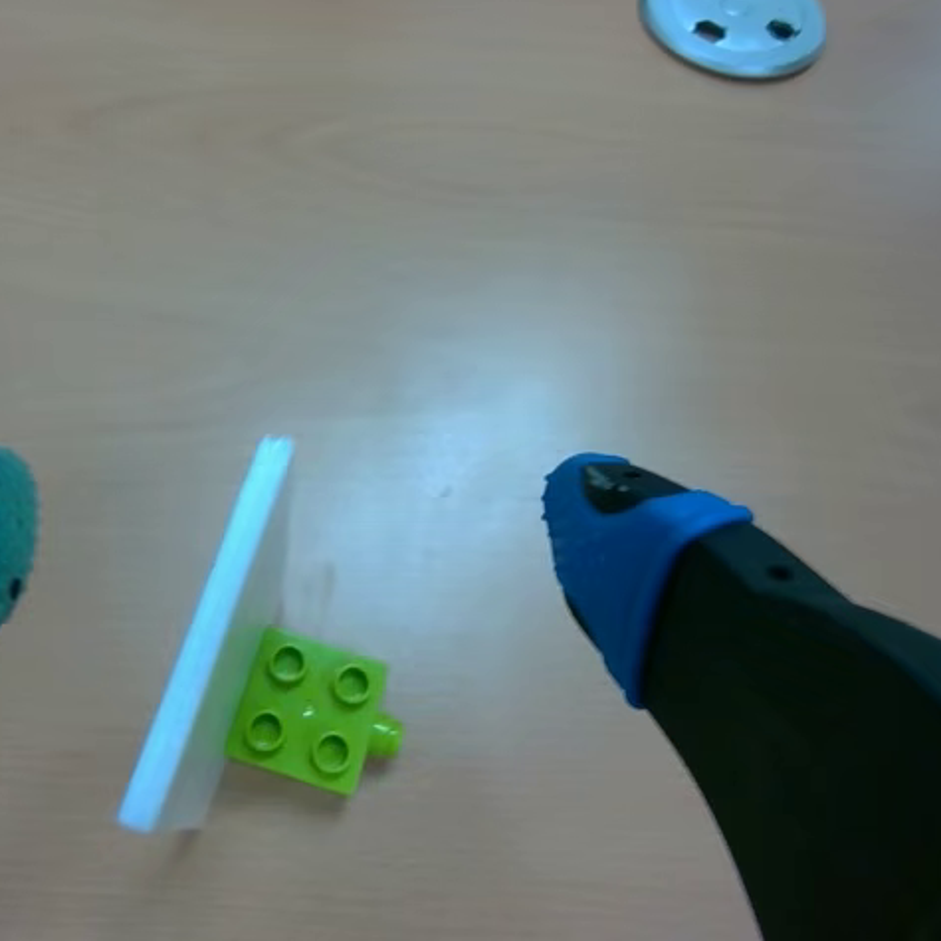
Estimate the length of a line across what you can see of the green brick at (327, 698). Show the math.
True size ~ 3.1 cm
Edge pixels: (301, 779), (343, 651)
Size in the image = sqrt((343 - 301)**2 + (779 - 651)**2) = 135 px
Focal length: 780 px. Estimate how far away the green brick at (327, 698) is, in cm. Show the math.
Depth = focal length * true size / size in the image = 780 * 3.1 / 135 = 17.9 cm
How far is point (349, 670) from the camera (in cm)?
18.9
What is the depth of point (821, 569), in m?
0.235
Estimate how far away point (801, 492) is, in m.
0.245
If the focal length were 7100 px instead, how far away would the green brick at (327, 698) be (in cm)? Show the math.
Depth = focal length * true size / size in the image = 7100 * 3.1 / 135 = 163.0 cm
